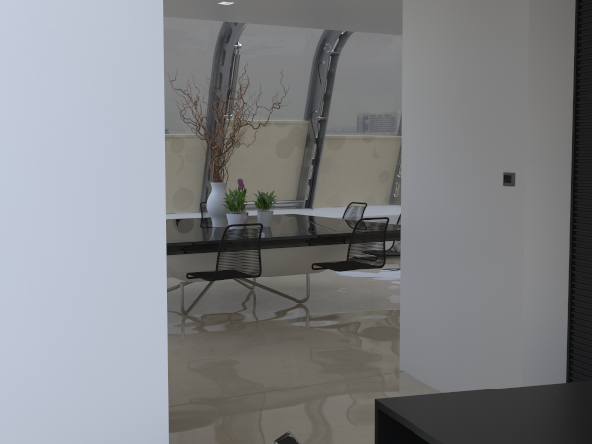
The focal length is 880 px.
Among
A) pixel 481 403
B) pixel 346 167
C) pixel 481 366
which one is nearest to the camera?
pixel 481 403

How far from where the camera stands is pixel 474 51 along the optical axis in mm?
4973

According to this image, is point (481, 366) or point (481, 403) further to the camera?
point (481, 366)

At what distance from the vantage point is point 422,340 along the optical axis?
5.69 meters

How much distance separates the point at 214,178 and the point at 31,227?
6268mm

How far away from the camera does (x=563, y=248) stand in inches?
182

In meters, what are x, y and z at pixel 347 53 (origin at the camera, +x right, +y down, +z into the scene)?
(0.68, -2.25, 11.79)

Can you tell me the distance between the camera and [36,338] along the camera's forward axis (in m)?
2.35

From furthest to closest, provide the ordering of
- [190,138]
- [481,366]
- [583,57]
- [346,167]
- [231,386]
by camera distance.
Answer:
[346,167], [190,138], [231,386], [481,366], [583,57]

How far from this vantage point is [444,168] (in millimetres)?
5347

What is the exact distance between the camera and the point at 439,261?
5.44 metres

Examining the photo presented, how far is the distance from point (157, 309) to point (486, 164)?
9.45 ft

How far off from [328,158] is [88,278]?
32.5 feet

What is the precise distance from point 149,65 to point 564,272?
2.96 meters

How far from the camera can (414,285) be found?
578cm

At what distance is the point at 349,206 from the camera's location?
33.6 feet

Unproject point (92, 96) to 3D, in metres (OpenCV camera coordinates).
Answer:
(-0.55, -0.34, 2.35)

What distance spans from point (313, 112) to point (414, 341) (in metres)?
6.38

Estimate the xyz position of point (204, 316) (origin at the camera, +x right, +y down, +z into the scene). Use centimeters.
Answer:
(-83, 86, 796)

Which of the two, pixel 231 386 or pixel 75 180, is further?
pixel 231 386

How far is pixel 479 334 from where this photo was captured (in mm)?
4993

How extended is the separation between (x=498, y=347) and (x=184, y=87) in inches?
270
